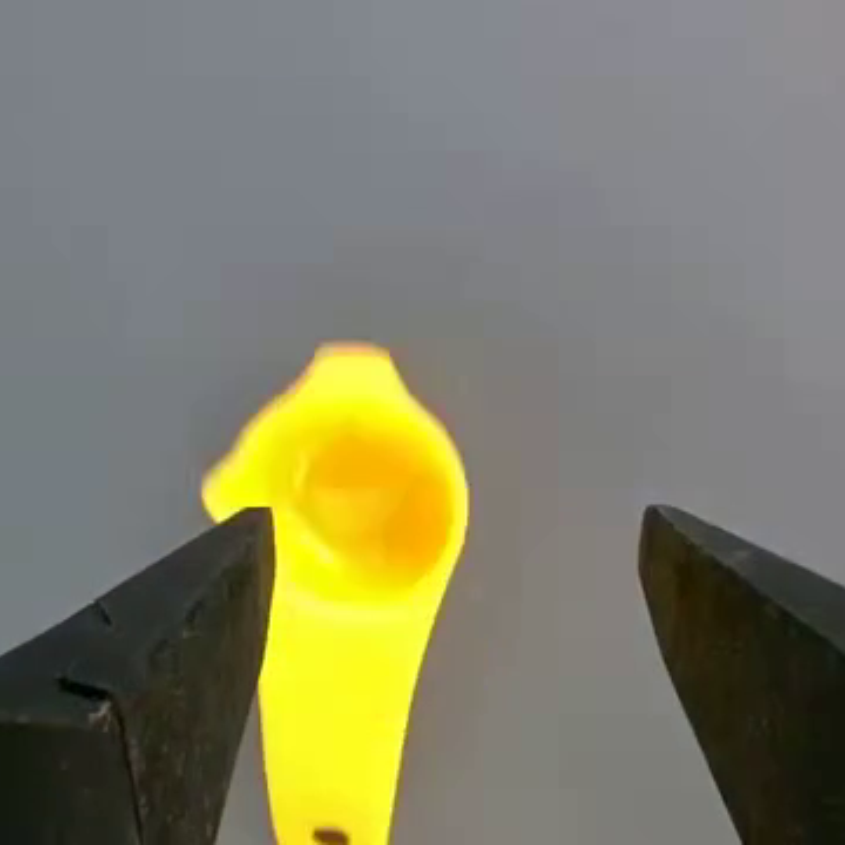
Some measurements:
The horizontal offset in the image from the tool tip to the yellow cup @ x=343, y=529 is 3 cm to the left.
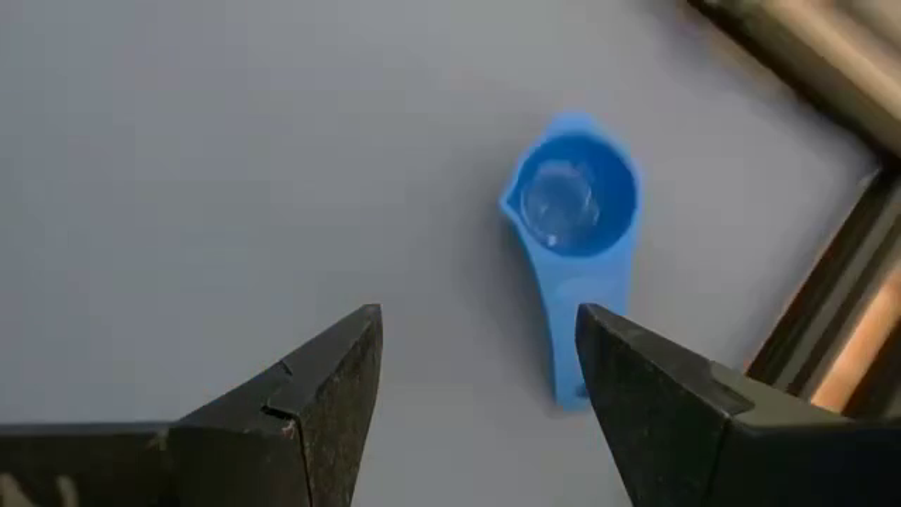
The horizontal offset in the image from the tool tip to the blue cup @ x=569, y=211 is 5 cm to the right.
